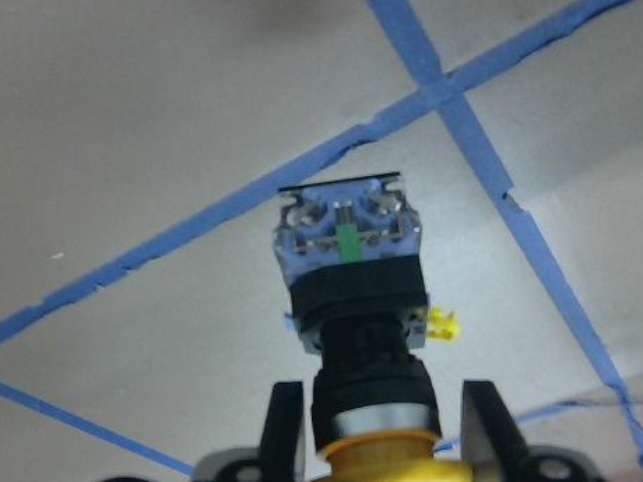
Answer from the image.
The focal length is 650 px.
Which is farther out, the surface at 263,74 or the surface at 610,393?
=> the surface at 610,393
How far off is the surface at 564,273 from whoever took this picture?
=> approx. 11.0 inches
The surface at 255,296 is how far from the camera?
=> approx. 10.6 inches
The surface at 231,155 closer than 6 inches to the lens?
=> nope
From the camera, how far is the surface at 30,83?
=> approx. 7.5 inches
